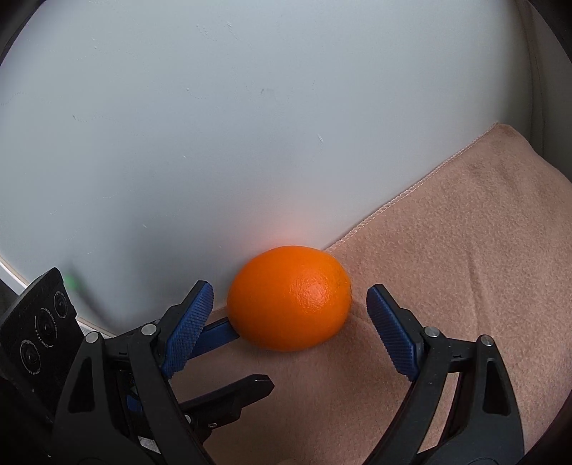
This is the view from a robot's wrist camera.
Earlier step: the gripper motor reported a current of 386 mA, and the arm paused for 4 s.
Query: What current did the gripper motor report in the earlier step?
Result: The gripper motor reported a current of 386 mA.
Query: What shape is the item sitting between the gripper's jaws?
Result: It is rounded, like a slightly flattened ball.
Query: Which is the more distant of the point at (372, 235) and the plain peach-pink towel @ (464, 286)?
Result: For the point at (372, 235) versus the plain peach-pink towel @ (464, 286), the deeper object is the point at (372, 235).
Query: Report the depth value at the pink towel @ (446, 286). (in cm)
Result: In this image, the depth of the pink towel @ (446, 286) is roughly 12.9 cm.
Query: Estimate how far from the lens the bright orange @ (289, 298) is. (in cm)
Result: The scene depth at the bright orange @ (289, 298) is 12.8 cm.
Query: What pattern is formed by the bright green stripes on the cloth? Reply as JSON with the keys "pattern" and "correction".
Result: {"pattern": null, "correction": "The cloth has no bright green stripes; it is a plain pinkish-brown."}
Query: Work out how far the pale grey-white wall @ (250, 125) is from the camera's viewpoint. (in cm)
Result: The scene depth at the pale grey-white wall @ (250, 125) is 11.9 cm.
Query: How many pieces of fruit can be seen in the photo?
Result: Just one
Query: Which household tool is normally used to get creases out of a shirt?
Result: An iron
